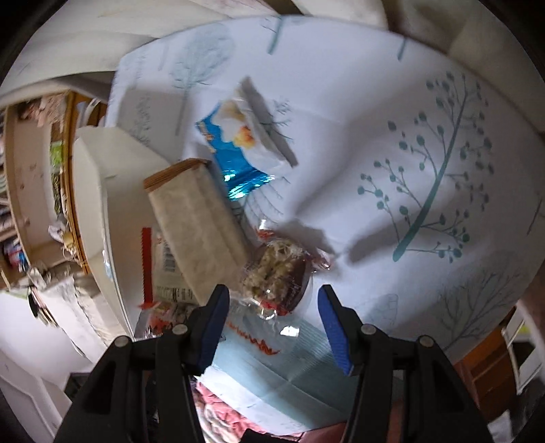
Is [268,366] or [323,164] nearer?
[323,164]

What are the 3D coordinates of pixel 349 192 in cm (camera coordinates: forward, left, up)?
(11.9, -4.6, 2.5)

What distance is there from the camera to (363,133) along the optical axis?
0.10 m

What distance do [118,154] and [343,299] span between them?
0.24 metres

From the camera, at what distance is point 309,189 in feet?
0.43

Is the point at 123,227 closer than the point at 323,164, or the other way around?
the point at 323,164

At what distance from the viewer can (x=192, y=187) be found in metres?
0.14

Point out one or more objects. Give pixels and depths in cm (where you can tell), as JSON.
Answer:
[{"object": "tablecloth", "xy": [409, 153], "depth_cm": 9.3}, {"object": "blue-and-white packet", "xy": [245, 136], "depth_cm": 12.3}, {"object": "clear-wrapped nut candy", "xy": [276, 269]}, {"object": "barcode packet", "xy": [164, 266], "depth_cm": 15.3}, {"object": "beige wafer pack", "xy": [201, 232], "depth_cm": 14.7}]

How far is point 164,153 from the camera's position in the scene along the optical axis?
0.20 m

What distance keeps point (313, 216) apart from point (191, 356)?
109 mm

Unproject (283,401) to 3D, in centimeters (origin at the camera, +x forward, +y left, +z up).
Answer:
(23.5, -1.6, -24.4)

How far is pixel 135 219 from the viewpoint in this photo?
169 mm

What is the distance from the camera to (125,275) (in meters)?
0.19

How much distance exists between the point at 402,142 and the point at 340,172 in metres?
0.04

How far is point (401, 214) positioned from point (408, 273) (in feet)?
0.13

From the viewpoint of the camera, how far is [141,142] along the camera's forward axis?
220mm

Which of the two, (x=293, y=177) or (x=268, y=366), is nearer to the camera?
(x=293, y=177)

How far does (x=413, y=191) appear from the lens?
98 millimetres
